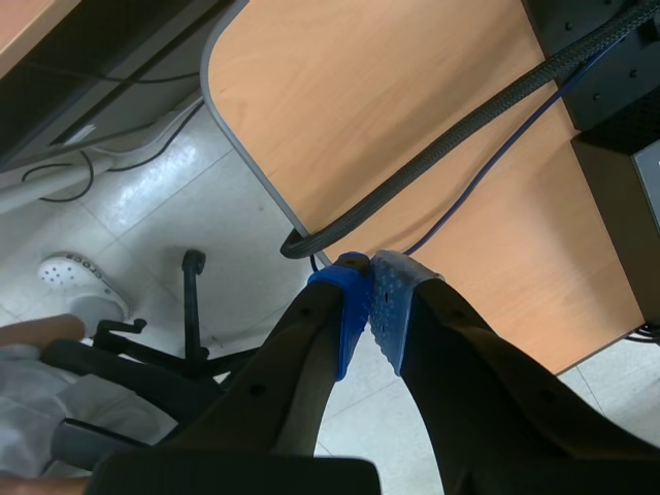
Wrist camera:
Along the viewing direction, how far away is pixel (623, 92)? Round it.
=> Around 0.32 metres.
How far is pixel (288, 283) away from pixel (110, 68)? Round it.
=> Around 0.83 metres.
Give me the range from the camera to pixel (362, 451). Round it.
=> Around 1.48 metres.
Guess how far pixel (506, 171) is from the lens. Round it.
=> Around 0.35 metres.
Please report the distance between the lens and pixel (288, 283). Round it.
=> Around 1.25 metres.
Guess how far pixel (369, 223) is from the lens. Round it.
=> Around 0.37 metres.
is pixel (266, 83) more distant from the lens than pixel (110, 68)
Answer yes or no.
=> No.
